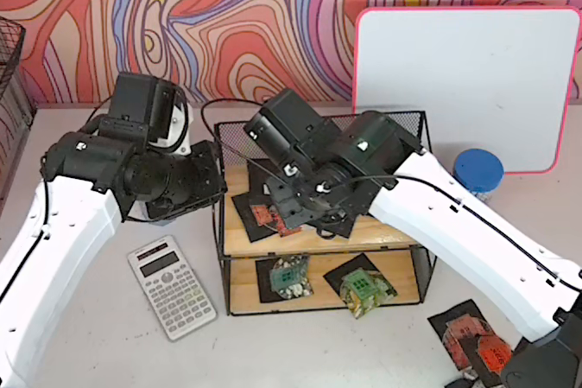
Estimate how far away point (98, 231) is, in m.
0.533
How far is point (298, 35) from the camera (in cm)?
115.1
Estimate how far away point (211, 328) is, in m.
0.938
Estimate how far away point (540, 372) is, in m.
0.519
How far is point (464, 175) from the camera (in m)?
0.867
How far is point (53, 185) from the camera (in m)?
0.530
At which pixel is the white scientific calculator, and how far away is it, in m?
(168, 283), 0.971 m
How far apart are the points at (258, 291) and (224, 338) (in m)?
0.083
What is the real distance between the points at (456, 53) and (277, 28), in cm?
33.8
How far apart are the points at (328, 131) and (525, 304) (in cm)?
23.4
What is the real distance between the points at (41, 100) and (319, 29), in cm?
57.1
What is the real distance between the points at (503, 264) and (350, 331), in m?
0.459
